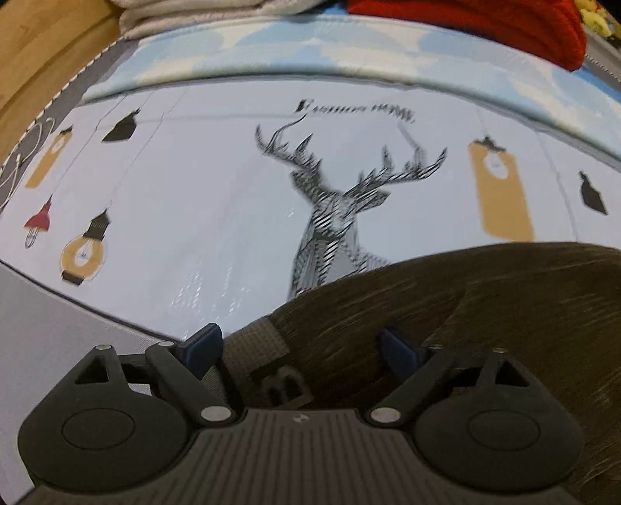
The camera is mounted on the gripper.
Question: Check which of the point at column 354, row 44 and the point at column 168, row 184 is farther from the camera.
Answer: point at column 354, row 44

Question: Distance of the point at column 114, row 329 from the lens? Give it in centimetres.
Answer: 18.5

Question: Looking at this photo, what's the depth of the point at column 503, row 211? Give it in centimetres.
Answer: 20.8

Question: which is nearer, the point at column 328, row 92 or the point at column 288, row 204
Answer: point at column 288, row 204

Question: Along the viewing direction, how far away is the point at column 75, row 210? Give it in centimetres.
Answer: 24.3

